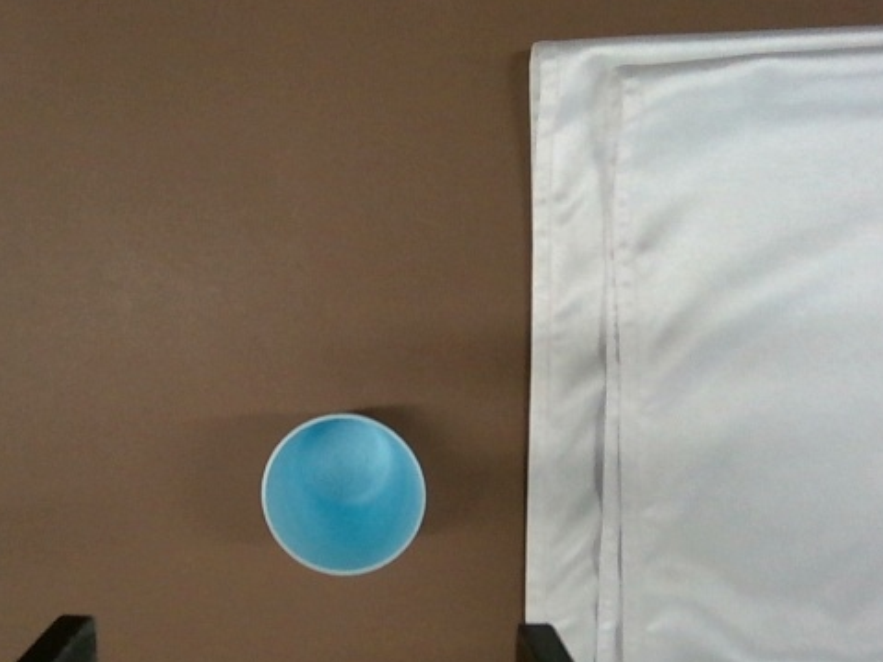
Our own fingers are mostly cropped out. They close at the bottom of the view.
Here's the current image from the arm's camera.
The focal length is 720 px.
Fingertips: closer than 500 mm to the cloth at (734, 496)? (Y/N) Y.
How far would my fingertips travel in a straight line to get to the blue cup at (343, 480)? Approx. 0.252 m.
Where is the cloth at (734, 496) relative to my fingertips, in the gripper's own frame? Right by 0.232 m; down by 0.024 m; forward by 0.247 m.
